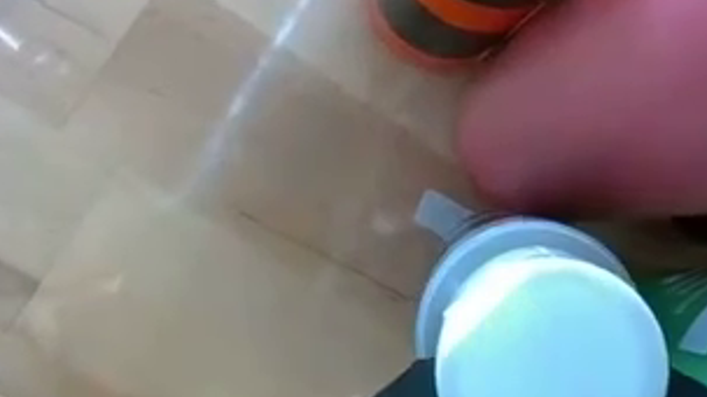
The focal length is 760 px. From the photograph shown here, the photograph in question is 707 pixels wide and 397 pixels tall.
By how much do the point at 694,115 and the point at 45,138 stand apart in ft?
0.477

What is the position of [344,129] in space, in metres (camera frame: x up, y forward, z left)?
(0.016, 0.190, 0.001)

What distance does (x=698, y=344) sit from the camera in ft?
0.381

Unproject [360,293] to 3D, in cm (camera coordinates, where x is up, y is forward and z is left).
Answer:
(-2.3, 18.8, -0.2)

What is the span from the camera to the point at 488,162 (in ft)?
0.540

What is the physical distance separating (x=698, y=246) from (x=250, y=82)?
119mm

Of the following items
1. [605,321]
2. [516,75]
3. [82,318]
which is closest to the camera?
[605,321]

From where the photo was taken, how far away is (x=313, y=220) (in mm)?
188

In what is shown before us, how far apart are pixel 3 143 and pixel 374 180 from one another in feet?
0.268

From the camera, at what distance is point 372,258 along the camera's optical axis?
18.9cm

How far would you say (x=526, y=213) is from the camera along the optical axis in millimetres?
168

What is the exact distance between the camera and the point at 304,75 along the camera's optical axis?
0.190 metres

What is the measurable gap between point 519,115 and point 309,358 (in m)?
0.082

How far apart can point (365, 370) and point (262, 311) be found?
1.12 inches

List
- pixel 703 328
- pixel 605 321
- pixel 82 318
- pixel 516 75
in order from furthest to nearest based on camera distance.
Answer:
pixel 82 318 → pixel 516 75 → pixel 703 328 → pixel 605 321

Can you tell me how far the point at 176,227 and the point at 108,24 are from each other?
0.048 meters

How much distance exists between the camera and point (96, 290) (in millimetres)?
182

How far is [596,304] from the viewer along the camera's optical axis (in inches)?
3.28

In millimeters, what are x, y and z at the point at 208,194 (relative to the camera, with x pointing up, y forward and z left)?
(0, 186, 33)

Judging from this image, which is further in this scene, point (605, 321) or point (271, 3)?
point (271, 3)

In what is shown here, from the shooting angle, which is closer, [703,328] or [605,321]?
[605,321]

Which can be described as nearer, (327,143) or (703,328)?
(703,328)

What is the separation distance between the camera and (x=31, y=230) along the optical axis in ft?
0.596
